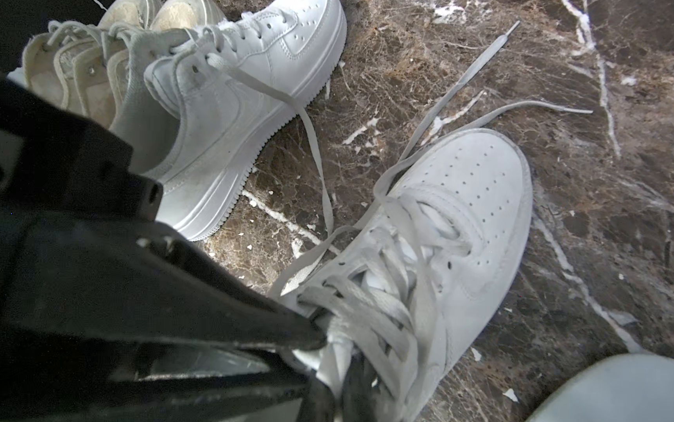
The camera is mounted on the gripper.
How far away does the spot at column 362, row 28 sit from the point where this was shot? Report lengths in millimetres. 295 mm, roughly.
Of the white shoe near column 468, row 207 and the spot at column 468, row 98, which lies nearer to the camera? Should be the white shoe near column 468, row 207.
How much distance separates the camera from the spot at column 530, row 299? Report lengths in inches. Estimated at 7.2 in.
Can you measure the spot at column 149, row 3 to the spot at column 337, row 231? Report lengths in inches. I get 13.8 in.
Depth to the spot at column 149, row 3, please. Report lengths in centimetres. Depth: 32.2 cm.
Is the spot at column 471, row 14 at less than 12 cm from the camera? No
